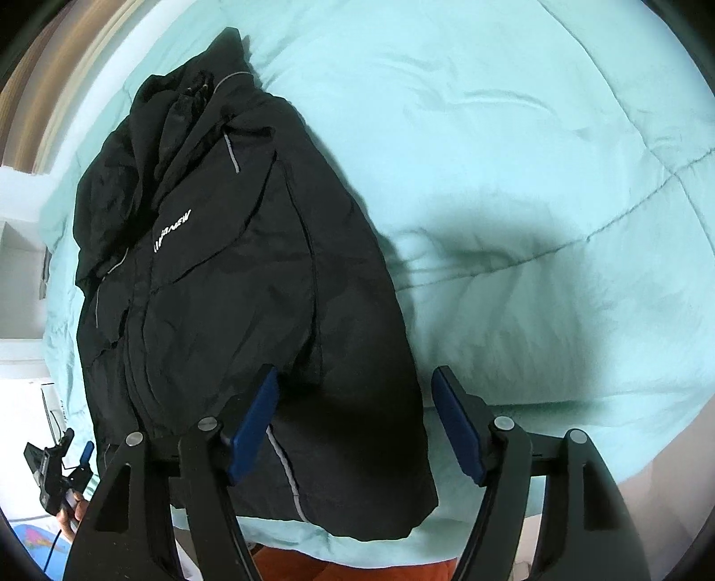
- Say the depth of the pale green quilt seen at (513,156). [cm] No need to be exact. Return JSON.
- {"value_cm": 12}
- Would you say the black jacket seen at (233,277) or the point at (502,148) is farther from the camera? Return JSON.
- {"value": "black jacket seen at (233,277)"}
- Tell me how far into the scene the point at (488,126) sits, measured from the camera. [cm] No need to be exact. Return JSON.
- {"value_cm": 13}
- The point at (362,230) and the point at (538,456): which of them is farther from the lens? Return JSON.
- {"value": "point at (362,230)"}
- Along the viewing direction, how far away is the point at (503,156)? [cm] No need to be exact. Return JSON.
- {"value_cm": 12}
- Is the point at (360,162) further away from the camera than the point at (559,209)? Return JSON.
- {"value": true}
- I need the actual distance from the point at (538,456) to the pale green quilt seen at (513,156), not the on-screen one. [cm] No need to be exact. Return JSON.
- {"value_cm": 15}
